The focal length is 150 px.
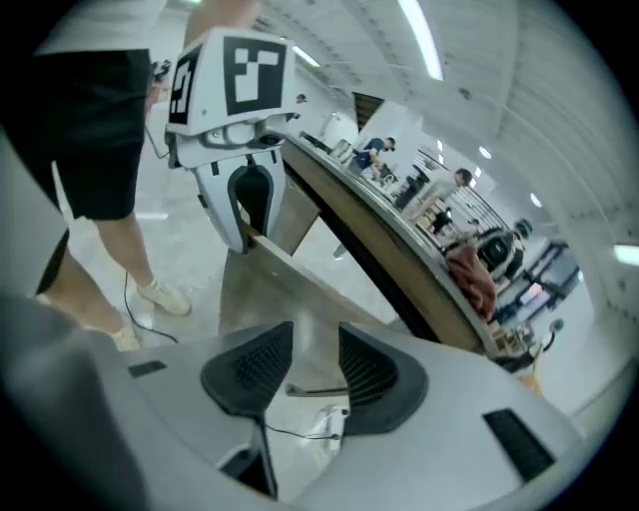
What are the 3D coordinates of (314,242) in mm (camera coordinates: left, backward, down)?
(69, -1434, -61)

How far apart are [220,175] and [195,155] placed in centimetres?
2.7

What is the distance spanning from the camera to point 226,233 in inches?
5.22

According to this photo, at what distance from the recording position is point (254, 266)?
6.69 inches

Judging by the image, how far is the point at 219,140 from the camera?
0.090m

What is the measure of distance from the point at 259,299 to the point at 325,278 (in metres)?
1.021

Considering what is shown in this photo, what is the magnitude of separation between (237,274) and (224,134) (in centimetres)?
16.0

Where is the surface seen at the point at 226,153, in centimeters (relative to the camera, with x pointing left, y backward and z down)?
(8.1, -10.4, -8.1)

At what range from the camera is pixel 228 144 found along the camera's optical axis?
0.317 ft

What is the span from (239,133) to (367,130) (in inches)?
166.80

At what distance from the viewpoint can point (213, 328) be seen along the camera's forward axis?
565 millimetres

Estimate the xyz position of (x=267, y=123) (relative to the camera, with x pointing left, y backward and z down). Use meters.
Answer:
(0.044, -0.097, -0.101)

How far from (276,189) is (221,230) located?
0.079 m

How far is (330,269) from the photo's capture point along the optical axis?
129.3 centimetres

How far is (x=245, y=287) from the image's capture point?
181mm

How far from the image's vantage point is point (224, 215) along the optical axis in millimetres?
126

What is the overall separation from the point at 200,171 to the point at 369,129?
427.4 cm

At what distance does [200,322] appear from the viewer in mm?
547
